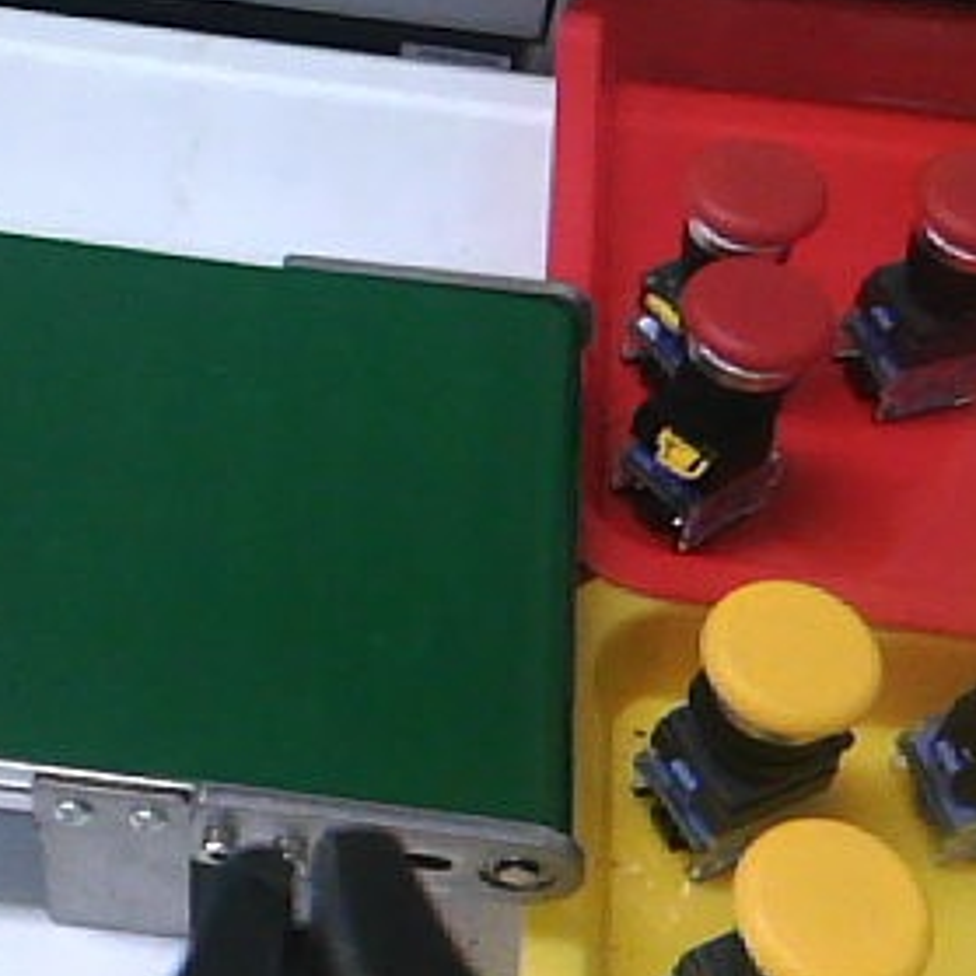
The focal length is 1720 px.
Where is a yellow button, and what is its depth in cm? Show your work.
Location: (837, 921)
Opposite edges: (739, 914), (928, 914)
Size in pixels = 928 - 739 = 189 px
Real size: about 3.6 cm
Depth = focal length * real size / size in pixels = 1720 * 3.6 / 189 = 32.8 cm
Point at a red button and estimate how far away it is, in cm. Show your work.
Location: (757, 194)
Opposite edges: (687, 195), (823, 195)
Size in pixels = 823 - 687 = 136 px
Real size: about 3.6 cm
Depth = focal length * real size / size in pixels = 1720 * 3.6 / 136 = 45.5 cm
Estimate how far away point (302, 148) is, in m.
0.57
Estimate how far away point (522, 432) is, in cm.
41.2
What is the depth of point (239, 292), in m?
0.43
